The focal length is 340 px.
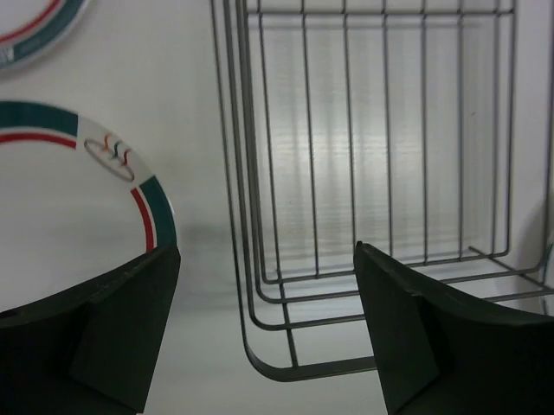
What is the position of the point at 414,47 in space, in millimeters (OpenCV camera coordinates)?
(108, -130, 271)

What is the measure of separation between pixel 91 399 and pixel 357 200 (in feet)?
0.76

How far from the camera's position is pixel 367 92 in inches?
10.60

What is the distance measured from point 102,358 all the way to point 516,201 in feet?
1.12

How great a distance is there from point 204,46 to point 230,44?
0.062 feet

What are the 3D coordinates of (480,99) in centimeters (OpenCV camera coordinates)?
(17.1, -9.2, 28.6)

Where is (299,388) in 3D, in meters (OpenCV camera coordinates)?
(0.017, 0.156, 0.290)

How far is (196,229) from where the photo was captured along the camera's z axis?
26.1 centimetres

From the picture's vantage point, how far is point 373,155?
27.6 cm

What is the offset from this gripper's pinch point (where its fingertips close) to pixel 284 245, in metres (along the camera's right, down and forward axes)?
(0.010, 0.012, 0.124)

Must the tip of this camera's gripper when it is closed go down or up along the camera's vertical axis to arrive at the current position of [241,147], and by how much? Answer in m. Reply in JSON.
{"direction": "up", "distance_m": 0.065}

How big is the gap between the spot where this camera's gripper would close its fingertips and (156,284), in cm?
4.9

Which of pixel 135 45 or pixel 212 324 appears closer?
pixel 135 45

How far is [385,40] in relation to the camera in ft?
0.87

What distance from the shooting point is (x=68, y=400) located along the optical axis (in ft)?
0.24

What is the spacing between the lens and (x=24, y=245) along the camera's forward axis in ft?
0.79

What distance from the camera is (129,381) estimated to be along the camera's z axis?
0.321ft

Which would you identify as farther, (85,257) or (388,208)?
(388,208)

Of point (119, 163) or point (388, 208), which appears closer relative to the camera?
point (119, 163)

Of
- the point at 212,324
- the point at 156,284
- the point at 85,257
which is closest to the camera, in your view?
the point at 156,284

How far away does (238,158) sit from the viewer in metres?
0.26

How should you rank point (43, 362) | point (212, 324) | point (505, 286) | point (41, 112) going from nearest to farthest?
point (43, 362) → point (41, 112) → point (212, 324) → point (505, 286)

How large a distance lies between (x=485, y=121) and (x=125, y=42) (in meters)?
0.29

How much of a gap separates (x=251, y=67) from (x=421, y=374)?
0.23 metres

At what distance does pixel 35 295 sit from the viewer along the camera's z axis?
0.25 metres

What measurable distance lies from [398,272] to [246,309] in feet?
0.64

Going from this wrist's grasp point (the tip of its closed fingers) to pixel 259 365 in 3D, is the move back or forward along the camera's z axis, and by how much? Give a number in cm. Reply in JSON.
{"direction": "forward", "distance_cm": 1.9}
